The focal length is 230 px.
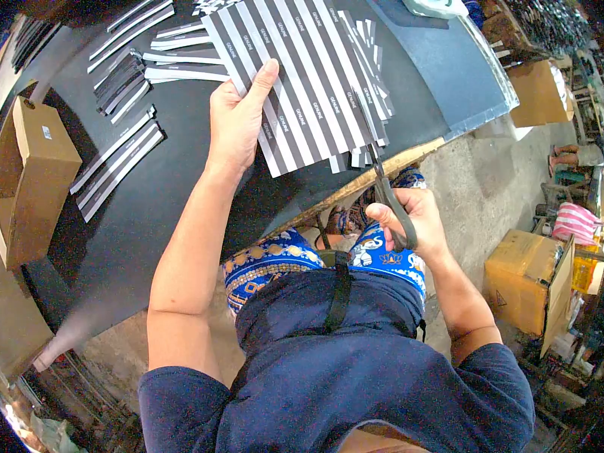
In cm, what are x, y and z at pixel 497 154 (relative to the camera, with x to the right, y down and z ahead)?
(146.3, -53.3, 120.6)

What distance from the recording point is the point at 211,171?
211mm

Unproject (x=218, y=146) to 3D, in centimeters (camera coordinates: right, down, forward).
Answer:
(-8.1, -7.7, 20.4)

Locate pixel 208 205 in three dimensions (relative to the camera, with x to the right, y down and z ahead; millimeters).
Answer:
(-94, -20, 219)

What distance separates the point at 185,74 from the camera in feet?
0.813

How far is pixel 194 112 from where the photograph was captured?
0.857ft

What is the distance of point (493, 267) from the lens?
1235 millimetres

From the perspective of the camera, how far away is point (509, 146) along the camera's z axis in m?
1.185

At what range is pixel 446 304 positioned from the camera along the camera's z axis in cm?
27.6

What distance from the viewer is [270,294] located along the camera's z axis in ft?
1.233

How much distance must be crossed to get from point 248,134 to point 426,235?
0.217 m

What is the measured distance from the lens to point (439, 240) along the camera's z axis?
0.235 meters

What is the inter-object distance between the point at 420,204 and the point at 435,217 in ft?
0.075

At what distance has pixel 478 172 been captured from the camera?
1200 mm
